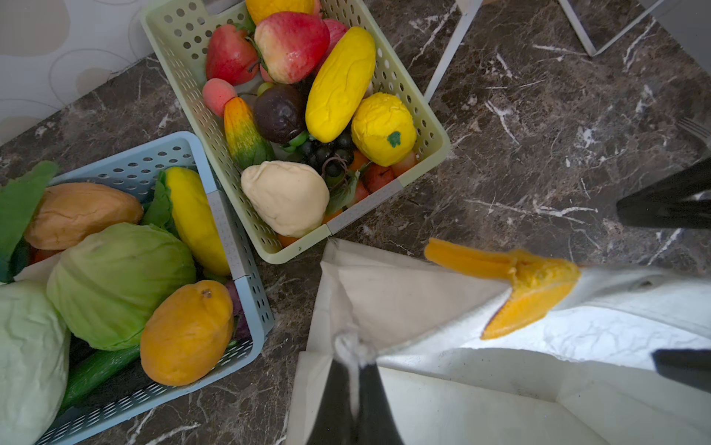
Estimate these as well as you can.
Find the real distance, not the image one, between the surface at x=423, y=181 and the surface at x=532, y=15. Answer in a sentence.

Going straight from the surface at x=423, y=181 to the surface at x=532, y=15 covers 29.4 cm.

Determine the distance from the surface at x=283, y=413 to the surface at x=396, y=201. Answer in a sentence.

The surface at x=396, y=201 lies at a distance from the surface at x=283, y=413 of about 26.7 cm.

Give me the depth of the surface at x=283, y=413. Answer in a sentence.

The distance between the lens and the surface at x=283, y=413 is 28.1 cm.

distance the surface at x=393, y=431 and the surface at x=131, y=87
Answer in a sentence.

Going straight from the surface at x=393, y=431 to the surface at x=131, y=87 covers 47.1 cm.

What's the range from the camera to the surface at x=423, y=181? Answer in a sentence.

The scene depth at the surface at x=423, y=181 is 32.5 cm.

How far is the surface at x=532, y=15 from me, looking through this camera? Answer in a sentence.

The surface at x=532, y=15 sits 36.4 cm from the camera.

Find the depth of the surface at x=396, y=201. Answer in a sentence.

Relative to the camera, the surface at x=396, y=201 sits at a depth of 32.0 cm.

Compare the surface at x=267, y=316 with the surface at x=393, y=431: which one is closer to the camera? Answer in a sentence.

Comparing how far the surface at x=267, y=316 and the surface at x=393, y=431 are from the camera, the nearer is the surface at x=393, y=431.

